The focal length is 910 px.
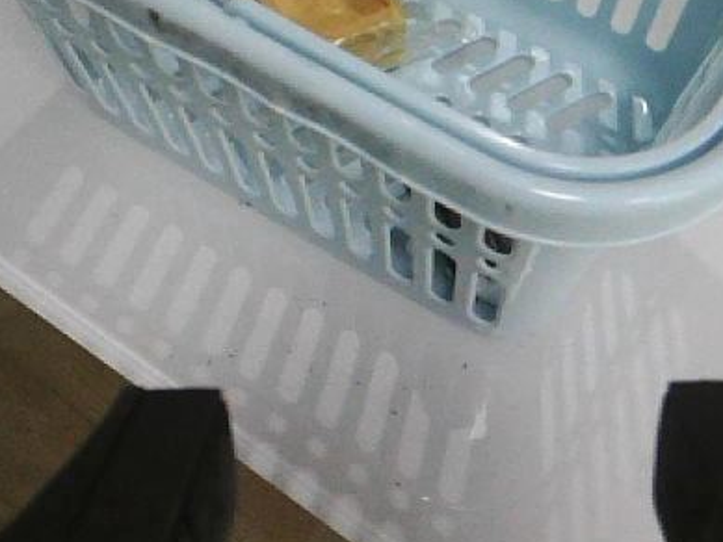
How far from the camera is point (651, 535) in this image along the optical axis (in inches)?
14.45

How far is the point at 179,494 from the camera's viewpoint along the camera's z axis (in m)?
0.092

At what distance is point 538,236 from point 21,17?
0.352 meters

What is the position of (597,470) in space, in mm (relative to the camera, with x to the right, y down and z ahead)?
(97, 82, 378)

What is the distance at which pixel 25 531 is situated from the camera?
3.52 inches

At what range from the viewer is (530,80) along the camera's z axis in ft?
1.483

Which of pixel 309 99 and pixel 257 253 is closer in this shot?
pixel 309 99

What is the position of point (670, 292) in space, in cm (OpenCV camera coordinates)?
(14.0, 1.0, 40.9)

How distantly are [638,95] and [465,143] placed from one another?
0.829 feet

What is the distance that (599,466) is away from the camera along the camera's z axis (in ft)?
1.240

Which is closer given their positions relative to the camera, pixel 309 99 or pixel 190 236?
pixel 309 99

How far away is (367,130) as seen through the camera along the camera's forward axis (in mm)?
234

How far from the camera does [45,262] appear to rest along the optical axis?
0.420m

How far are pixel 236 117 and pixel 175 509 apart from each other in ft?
0.838

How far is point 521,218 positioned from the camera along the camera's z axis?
22.6cm

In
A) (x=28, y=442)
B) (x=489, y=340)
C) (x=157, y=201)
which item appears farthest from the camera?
(x=28, y=442)

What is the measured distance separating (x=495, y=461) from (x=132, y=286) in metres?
0.175

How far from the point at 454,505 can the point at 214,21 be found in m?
0.221

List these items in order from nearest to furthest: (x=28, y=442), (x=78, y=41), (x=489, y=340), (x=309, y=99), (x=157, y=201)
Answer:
1. (x=309, y=99)
2. (x=78, y=41)
3. (x=489, y=340)
4. (x=157, y=201)
5. (x=28, y=442)

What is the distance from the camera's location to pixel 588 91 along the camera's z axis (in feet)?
1.473

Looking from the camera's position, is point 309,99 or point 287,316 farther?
point 287,316

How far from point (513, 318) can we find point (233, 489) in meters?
0.259

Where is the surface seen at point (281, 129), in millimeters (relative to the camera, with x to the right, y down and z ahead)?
(-28, -49, 316)
